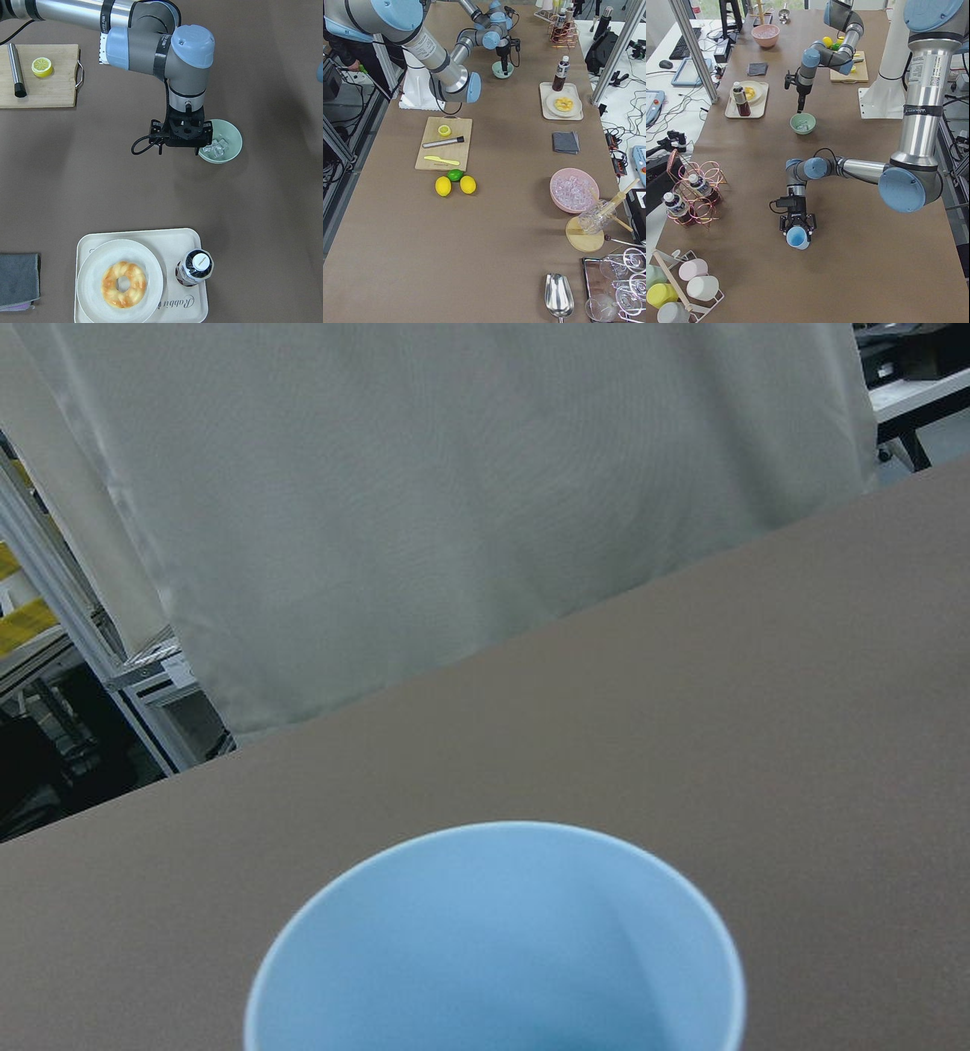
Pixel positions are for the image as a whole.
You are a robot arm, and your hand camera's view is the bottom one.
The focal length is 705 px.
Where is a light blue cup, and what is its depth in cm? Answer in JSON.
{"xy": [494, 945], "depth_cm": 16.9}
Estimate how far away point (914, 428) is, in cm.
105.9
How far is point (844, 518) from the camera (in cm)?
43.2
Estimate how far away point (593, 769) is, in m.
0.304
